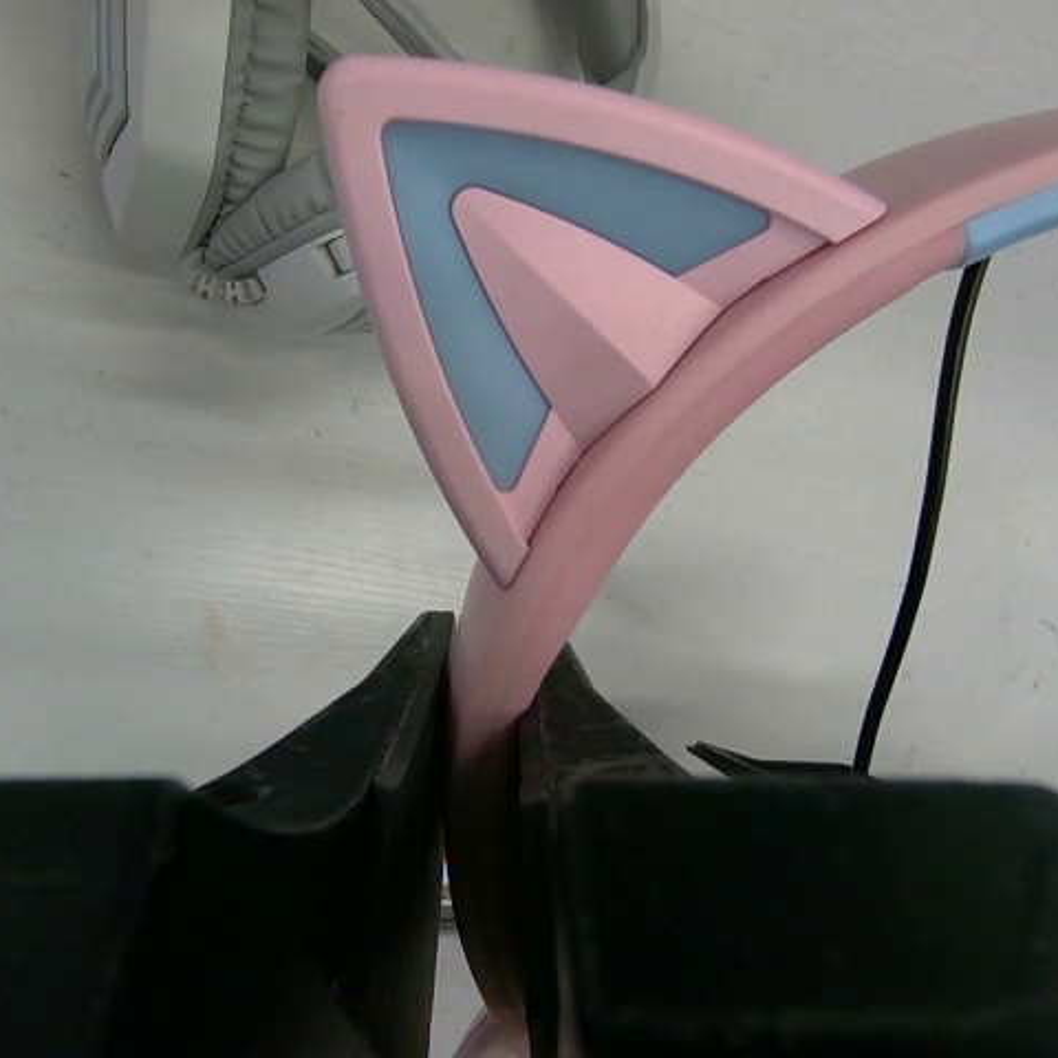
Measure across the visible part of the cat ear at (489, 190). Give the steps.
Real size ≈ 4.0 cm
Edge pixels: (358, 58), (668, 371)
Size in pixels = sqrt((668 - 358)^2 + (371 - 58)^2) = 441 px
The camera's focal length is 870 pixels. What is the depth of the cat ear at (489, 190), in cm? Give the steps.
Depth = focal length * real size / size in pixels = 870 * 4.0 / 441 = 7.9 cm
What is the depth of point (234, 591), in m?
0.35
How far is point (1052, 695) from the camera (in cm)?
51.7
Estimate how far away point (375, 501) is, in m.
0.36
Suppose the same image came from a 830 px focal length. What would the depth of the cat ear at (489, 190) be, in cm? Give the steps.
Depth = focal length * real size / size in pixels = 830 * 4.0 / 441 = 7.5 cm
